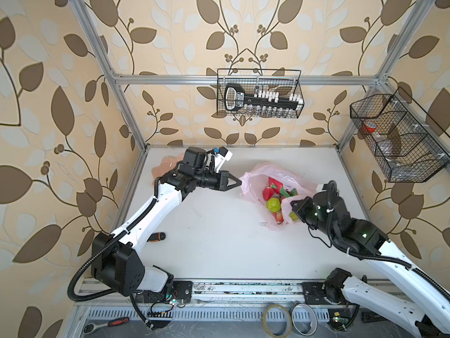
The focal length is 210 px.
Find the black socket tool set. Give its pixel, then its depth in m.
(283, 106), 0.866 m
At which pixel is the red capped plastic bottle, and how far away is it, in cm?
(367, 125), 88.7 cm
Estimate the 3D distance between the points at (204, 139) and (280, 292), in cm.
84.8
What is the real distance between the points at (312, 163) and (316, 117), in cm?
25.4
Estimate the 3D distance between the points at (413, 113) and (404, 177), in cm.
26.8
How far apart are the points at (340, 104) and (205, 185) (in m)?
0.826
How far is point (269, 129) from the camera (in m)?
1.170
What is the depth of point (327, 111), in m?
1.079
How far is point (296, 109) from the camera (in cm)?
86.6
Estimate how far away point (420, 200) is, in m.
0.739
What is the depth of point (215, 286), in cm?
77.5
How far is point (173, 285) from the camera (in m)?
0.691
